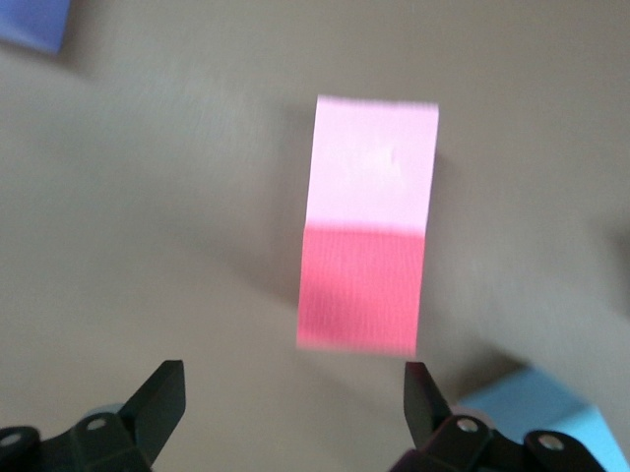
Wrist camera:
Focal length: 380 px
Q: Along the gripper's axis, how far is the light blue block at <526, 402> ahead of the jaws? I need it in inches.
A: 2.2
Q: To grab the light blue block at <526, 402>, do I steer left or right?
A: right
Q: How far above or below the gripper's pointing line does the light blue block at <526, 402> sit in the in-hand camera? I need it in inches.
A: 1.5 down
